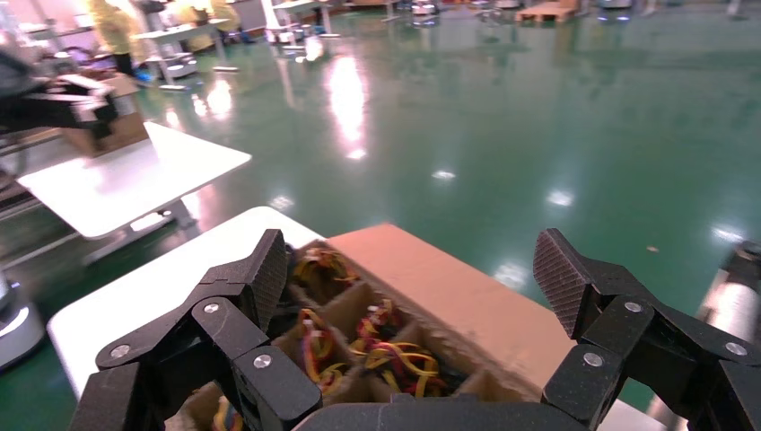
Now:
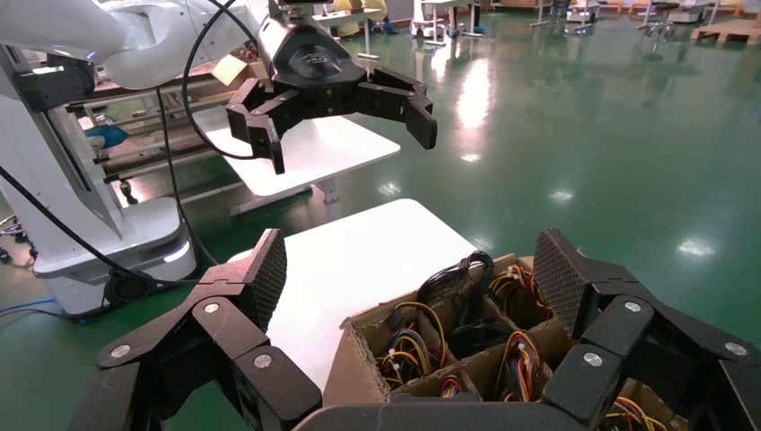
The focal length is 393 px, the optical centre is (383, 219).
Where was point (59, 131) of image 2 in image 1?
out of view
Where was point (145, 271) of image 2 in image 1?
out of view
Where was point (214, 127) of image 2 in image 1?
[34, 170]
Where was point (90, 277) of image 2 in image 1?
out of view
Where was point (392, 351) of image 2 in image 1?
hidden
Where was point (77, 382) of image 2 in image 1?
out of view
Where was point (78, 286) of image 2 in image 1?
out of view
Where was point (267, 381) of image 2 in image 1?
on the gripper
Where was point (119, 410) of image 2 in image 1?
on the gripper
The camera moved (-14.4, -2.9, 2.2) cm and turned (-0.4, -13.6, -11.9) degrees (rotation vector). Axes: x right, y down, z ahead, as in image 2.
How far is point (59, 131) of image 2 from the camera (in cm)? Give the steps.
Match in image 1: out of view, so can't triangulate
Estimated depth: about 132.9 cm
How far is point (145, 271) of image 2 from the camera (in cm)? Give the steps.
Match in image 1: out of view, so can't triangulate
Estimated depth: about 167.3 cm
